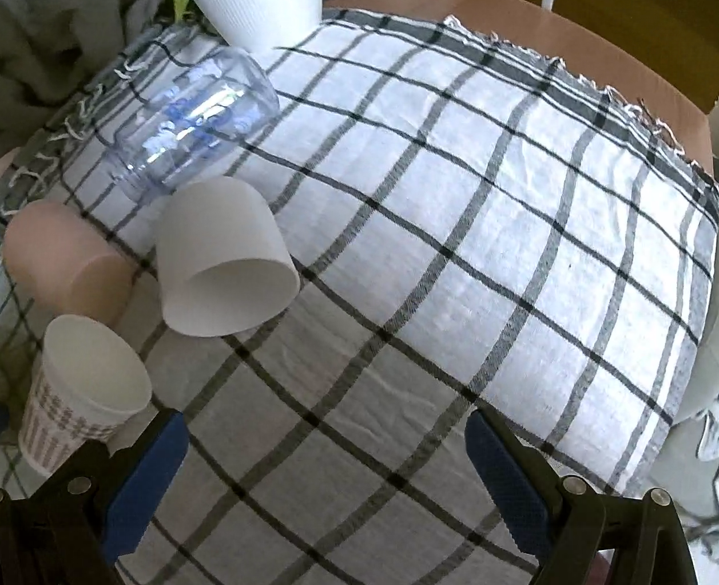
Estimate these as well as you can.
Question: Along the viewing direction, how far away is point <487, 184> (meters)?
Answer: 0.203 metres.

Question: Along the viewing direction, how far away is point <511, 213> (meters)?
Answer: 0.195 metres.

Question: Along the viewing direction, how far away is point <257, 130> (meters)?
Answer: 0.241 metres.

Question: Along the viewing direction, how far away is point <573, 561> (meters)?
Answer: 0.042 metres.

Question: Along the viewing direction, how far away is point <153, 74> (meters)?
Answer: 0.298 metres.

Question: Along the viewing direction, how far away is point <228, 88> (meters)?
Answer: 0.184 metres.

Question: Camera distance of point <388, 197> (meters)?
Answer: 0.207 metres.

